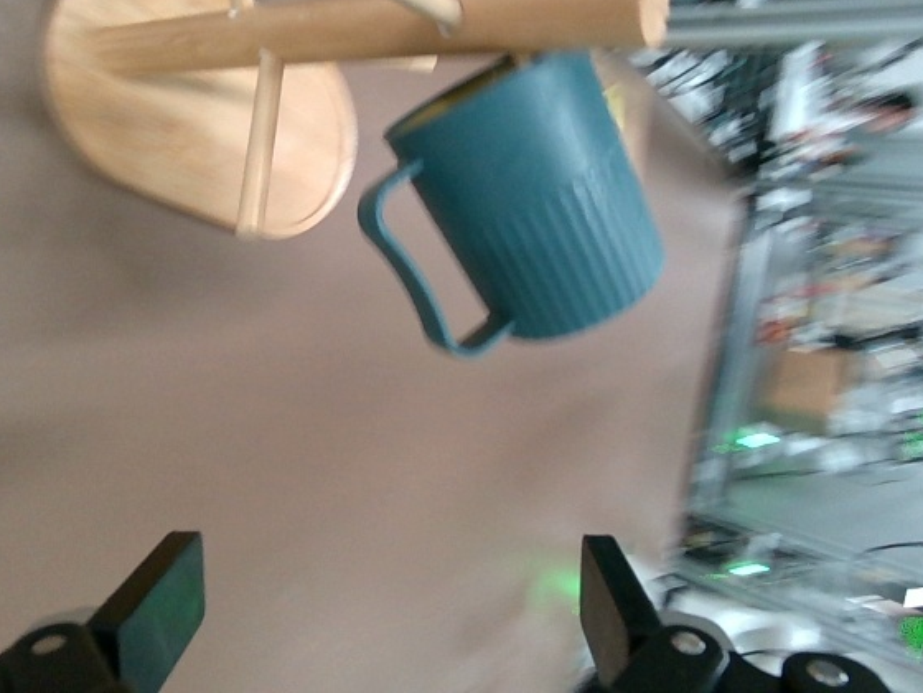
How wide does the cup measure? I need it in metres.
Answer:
0.094 m
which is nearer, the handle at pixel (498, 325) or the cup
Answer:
the cup
